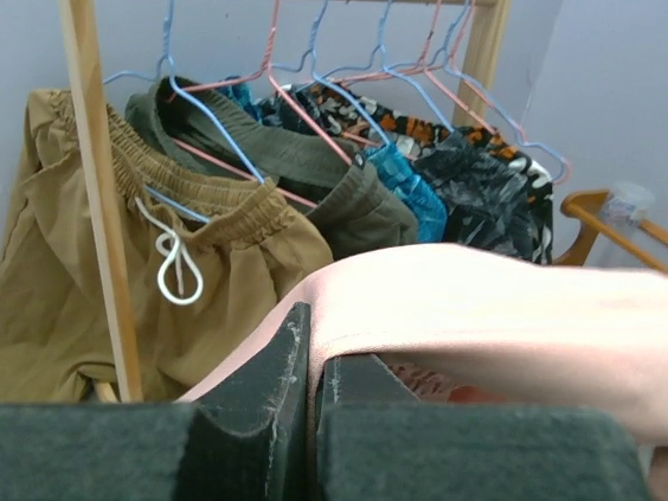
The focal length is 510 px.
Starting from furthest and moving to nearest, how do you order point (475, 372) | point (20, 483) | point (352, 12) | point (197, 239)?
point (352, 12)
point (197, 239)
point (475, 372)
point (20, 483)

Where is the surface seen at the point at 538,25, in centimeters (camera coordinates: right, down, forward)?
(36.6, -40.3, 90.0)

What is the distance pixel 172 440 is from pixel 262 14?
2.346 feet

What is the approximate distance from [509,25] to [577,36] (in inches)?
5.15

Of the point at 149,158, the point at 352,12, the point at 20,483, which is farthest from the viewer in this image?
the point at 352,12

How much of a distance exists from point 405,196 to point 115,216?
0.28 metres

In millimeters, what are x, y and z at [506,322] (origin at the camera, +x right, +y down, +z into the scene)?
(42, 18, 123)

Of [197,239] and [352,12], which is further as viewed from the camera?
[352,12]

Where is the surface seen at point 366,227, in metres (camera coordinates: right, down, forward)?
(0.032, -0.022, 0.504)

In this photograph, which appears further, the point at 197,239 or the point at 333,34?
the point at 333,34

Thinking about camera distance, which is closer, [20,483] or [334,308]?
[20,483]

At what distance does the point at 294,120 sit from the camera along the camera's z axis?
25.79 inches

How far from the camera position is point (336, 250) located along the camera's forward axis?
0.52 metres

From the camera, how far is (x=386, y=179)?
535mm

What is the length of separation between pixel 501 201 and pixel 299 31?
36.7 centimetres

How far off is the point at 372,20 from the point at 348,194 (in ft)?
1.28

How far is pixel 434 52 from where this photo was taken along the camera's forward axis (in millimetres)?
784

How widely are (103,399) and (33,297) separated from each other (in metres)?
0.17

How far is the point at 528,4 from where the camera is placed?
862 mm

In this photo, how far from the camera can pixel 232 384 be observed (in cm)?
8.6

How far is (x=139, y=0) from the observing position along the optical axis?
59.5cm

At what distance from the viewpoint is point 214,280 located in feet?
1.76

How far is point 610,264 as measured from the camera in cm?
87.1
